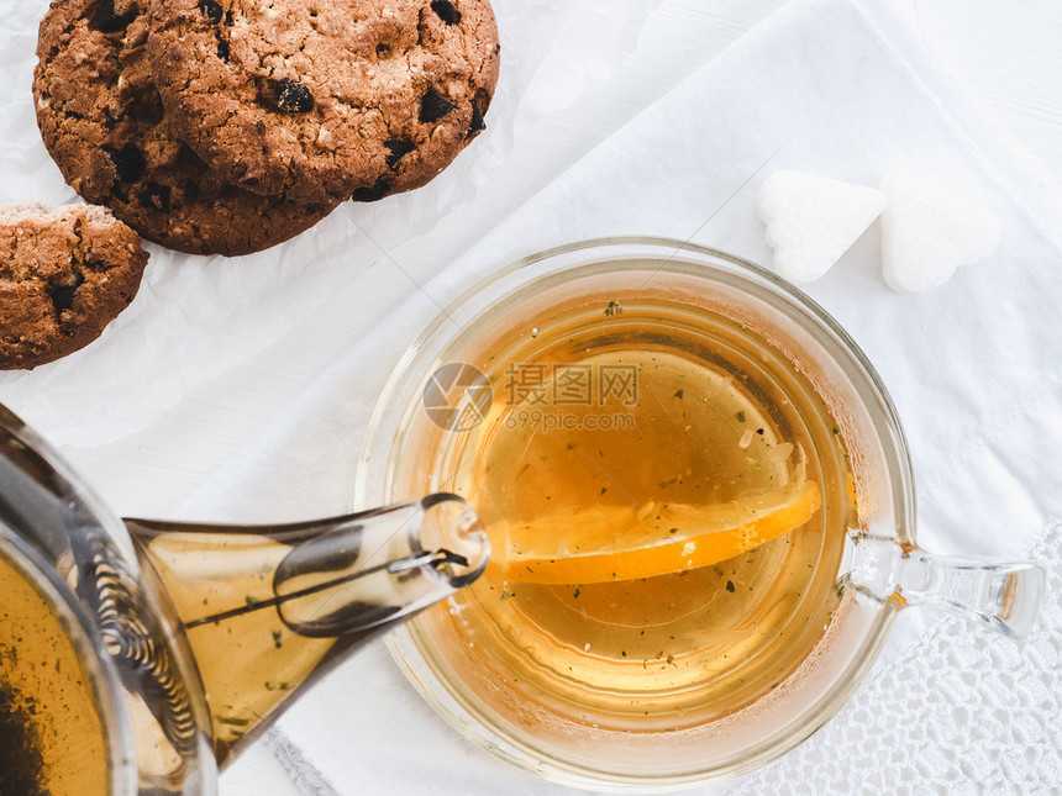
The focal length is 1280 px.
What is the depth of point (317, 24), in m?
0.21
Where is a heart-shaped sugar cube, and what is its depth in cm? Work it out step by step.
Position in the image: (813, 220)
Endpoints: (767, 237), (884, 195)
Apparent size = sqrt((884 - 767)^2 + (237 - 195)^2) = 124 px
Real size: about 2.2 cm
Distance = focal length * real size / apparent size = 1280 * 2.2 / 124 = 22.7 cm
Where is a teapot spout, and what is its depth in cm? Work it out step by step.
Position in the image: (303, 595)
Endpoints: (187, 637), (483, 531)
Apparent size = sqrt((483 - 187)^2 + (637 - 531)^2) = 314 px
Real size: about 4.4 cm
Distance = focal length * real size / apparent size = 1280 * 4.4 / 314 = 17.9 cm
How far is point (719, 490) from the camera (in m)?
0.23
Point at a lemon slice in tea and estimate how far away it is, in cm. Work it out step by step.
Position in the image: (645, 538)
Endpoints: (492, 560), (818, 509)
Apparent size = sqrt((818 - 492)^2 + (560 - 509)^2) = 330 px
Real size: about 5.7 cm
Distance = focal length * real size / apparent size = 1280 * 5.7 / 330 = 22.1 cm
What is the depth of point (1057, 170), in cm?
23.9
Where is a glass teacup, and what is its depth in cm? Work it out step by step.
Position in the image: (693, 505)
Endpoints: (421, 337), (866, 673)
Apparent size = sqrt((866 - 421)^2 + (673 - 337)^2) = 558 px
Real size: about 9.8 cm
Distance = focal length * real size / apparent size = 1280 * 9.8 / 558 = 22.5 cm
